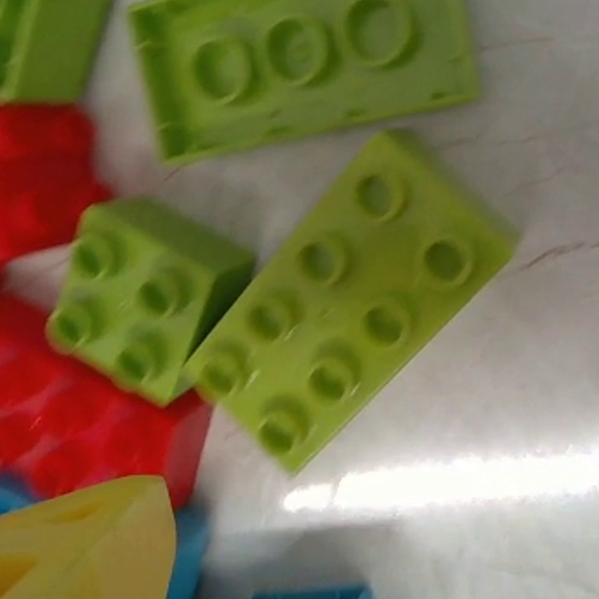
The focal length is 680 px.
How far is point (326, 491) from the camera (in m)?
0.155
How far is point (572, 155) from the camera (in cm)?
12.5
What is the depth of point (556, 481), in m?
0.139
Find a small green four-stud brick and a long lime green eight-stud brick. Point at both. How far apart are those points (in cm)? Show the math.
Small green four-stud brick: pixel (148, 293), depth ~ 13.2 cm
Long lime green eight-stud brick: pixel (355, 293), depth ~ 12.3 cm
Difference in the image plane ~ 4.1 cm
Depth difference = 13.2 - 12.3 = 0.9 cm
Distance = sqrt(difference in the image plane**2 + depth difference**2) = sqrt(4.1**2 + 0.9**2) = 4.2 cm
